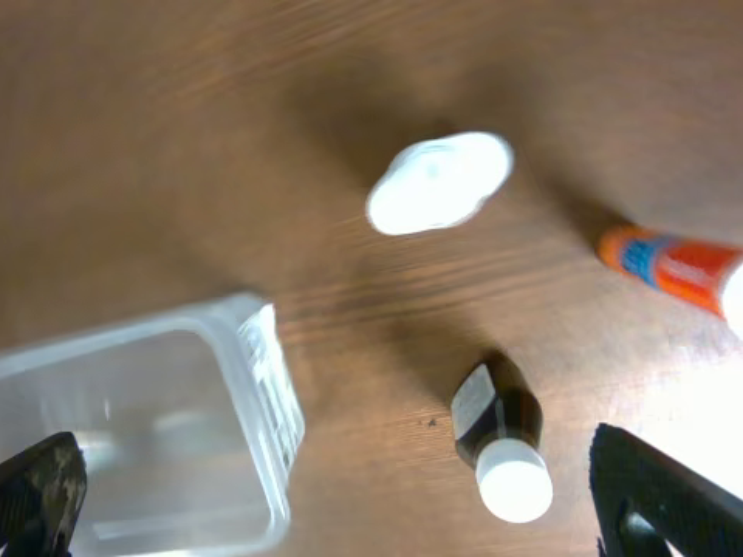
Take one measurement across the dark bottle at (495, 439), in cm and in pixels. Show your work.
Actual span: about 4.2 cm
Edges: (457, 445), (539, 433)
Span in the image = sqrt((539 - 457)^2 + (445 - 433)^2) = 83 px
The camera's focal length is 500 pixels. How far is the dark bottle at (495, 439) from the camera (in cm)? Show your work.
Distance = focal length * actual span / span in the image = 500 * 4.2 / 83 = 25.3 cm
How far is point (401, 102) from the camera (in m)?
0.301
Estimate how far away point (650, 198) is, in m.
0.283
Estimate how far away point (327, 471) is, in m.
0.356
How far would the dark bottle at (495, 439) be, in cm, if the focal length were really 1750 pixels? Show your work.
Distance = focal length * actual span / span in the image = 1750 * 4.2 / 83 = 88.6 cm
